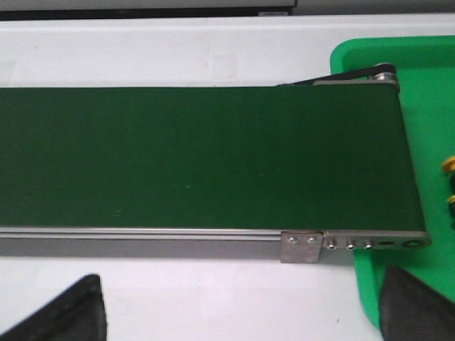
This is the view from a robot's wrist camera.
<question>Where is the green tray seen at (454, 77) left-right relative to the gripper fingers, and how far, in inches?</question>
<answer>Approximately 9.2 inches to the right.</answer>
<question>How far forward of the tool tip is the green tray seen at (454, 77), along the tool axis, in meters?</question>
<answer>0.381 meters along the approach axis.</answer>
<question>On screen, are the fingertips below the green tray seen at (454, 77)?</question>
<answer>Yes.</answer>
